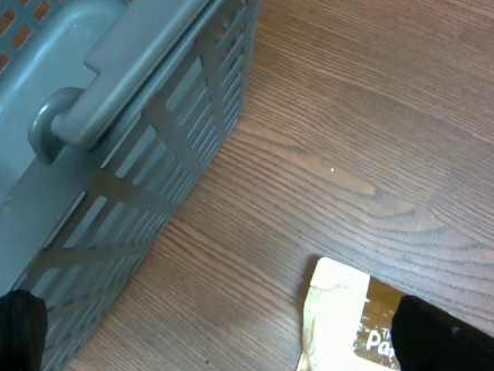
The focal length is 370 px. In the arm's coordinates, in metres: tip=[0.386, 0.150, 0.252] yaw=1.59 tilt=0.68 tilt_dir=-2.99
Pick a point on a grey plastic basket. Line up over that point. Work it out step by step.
Grey plastic basket: pixel (59, 70)
Spot straight below the gripper: (243, 276)
Error right in the image ≈ -0.192 m
Error up in the image ≈ 0.212 m
Image right, in the arm's axes = (cos(yaw), sin(yaw)) = (cos(1.59), sin(1.59)) = (-0.019, 1.000)
Image up, in the arm's axes = (-sin(yaw), cos(yaw)) = (-1.000, -0.019)
Move = error right · image right + error up · image up = -0.192 · (-0.019, 1.000) + 0.212 · (-1.000, -0.019) = (-0.208, -0.196) m
Goal = tip + move = (0.386, 0.150) + (-0.208, -0.196) = (0.178, -0.046) m
Distance to move = √((-0.208)² + (-0.196)²) = 0.286 m
Lined up to begin with (within 0.02 m)? 0.286 ≥ 0.02, so no
